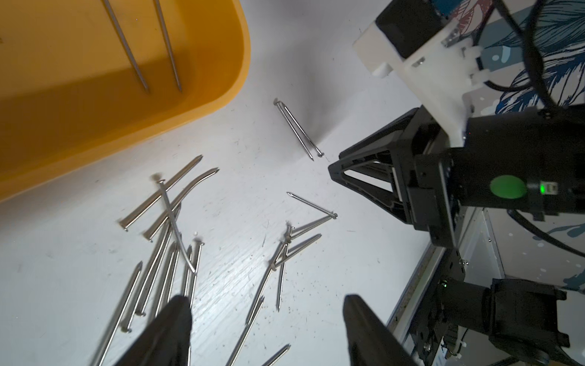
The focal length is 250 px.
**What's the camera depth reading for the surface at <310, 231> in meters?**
Its depth is about 0.281 m.

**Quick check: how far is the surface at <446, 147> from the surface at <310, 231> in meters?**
Close to 0.156 m.

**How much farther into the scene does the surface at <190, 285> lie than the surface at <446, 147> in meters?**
The surface at <190, 285> sits 0.030 m further back.

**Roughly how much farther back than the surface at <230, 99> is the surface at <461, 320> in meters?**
by 0.271 m

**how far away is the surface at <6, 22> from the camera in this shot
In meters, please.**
It's 0.123 m away.

